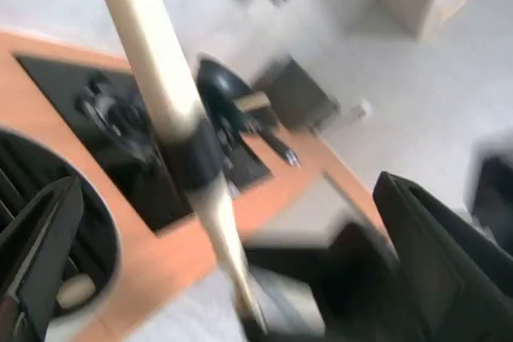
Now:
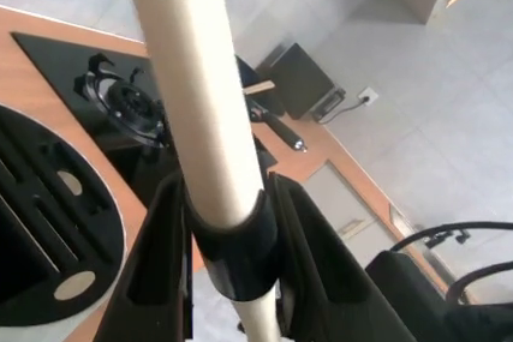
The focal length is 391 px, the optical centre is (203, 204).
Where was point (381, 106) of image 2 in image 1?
[375, 118]
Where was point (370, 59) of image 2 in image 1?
[364, 72]
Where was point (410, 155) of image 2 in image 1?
[405, 166]
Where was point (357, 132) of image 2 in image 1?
[353, 144]
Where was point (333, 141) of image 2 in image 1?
[329, 152]
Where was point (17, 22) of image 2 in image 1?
[19, 44]
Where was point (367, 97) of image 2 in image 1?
[363, 112]
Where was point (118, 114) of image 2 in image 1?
[117, 132]
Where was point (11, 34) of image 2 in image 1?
[13, 55]
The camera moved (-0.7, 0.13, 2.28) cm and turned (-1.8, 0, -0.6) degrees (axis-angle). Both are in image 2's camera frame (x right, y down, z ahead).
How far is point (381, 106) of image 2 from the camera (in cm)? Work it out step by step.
Same point in image 1: (375, 118)
Lens distortion: small
Corrected for the turn = (375, 118) rotated by (1.8, 0, 0.6) degrees = (377, 107)
Parallax in x = 377 - 381 = -4 px, too small to triangulate
Estimated depth: about 218.6 cm
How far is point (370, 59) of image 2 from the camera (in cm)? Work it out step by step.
Same point in image 1: (364, 72)
Lens distortion: small
Corrected for the turn = (364, 72) rotated by (1.8, 0, 0.6) degrees = (367, 60)
Parallax in x = 367 - 370 = -3 px, too small to triangulate
Estimated depth: about 217.2 cm
